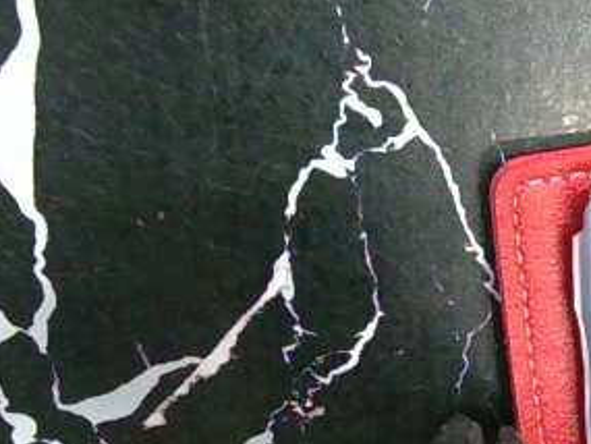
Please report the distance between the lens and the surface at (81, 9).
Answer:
12.4 centimeters
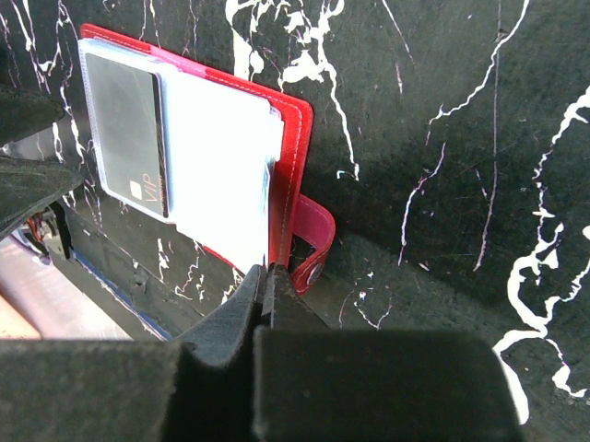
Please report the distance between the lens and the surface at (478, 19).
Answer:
11.3 centimeters
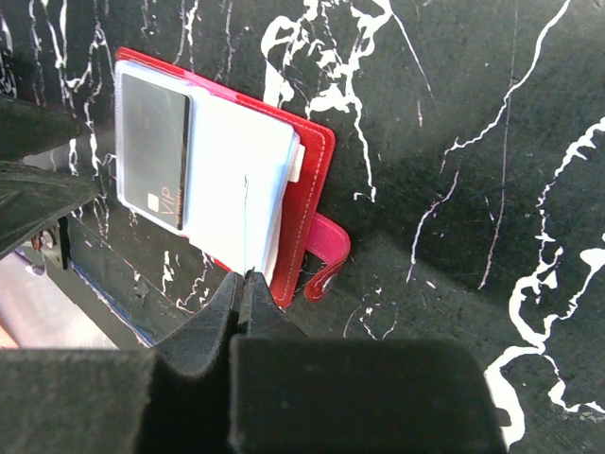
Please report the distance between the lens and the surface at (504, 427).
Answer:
18.3 centimeters
